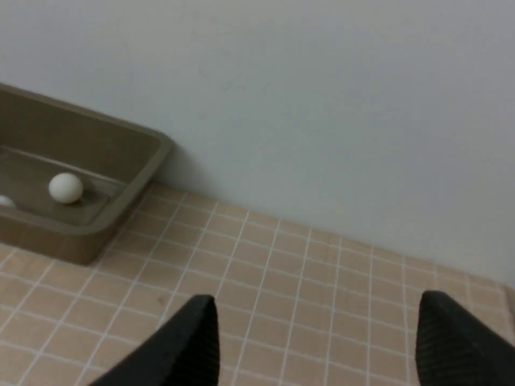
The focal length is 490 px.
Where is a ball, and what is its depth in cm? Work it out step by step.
Pixel: (65, 184)
Edge pixels: (65, 172), (65, 203)
Size in the image = 203 - 172 = 31 px
True size ≈ 4.0 cm
Depth = focal length · true size / size in the image = 490 · 4.0 / 31 = 63.2 cm
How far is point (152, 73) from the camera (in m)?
0.630
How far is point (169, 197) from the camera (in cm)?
71.5
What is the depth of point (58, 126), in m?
0.669
